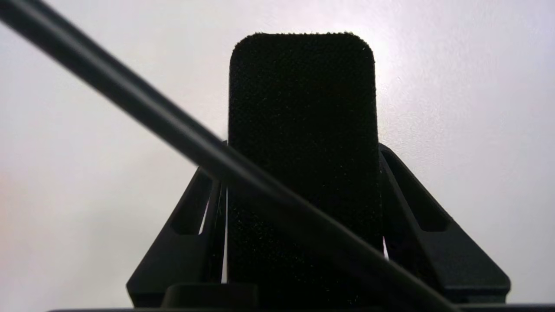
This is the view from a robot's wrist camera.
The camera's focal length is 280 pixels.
distance pixel <512, 199> and pixel <141, 178>
I need it in centimeters.
=> They're about 22.2 centimetres apart.
Report the depth value at pixel <512, 199>. I need it in centimeters.
=> Around 16.0 centimetres.
Estimate the true distance between pixel <529, 248> and pixel <308, 28>. I need it in centimeters.
=> 18.3 centimetres
Pixel <329, 171> to pixel <525, 152>, how far? I need it in centimeters.
=> About 15.1 centimetres apart.
From where this photo was taken, how far away is pixel <308, 28>? I need it in centimeters.
=> I'd estimate 18.0 centimetres.
What is the distance between the camera and pixel <14, 105>? I need it in centimeters.
=> 18.6 centimetres from the camera.
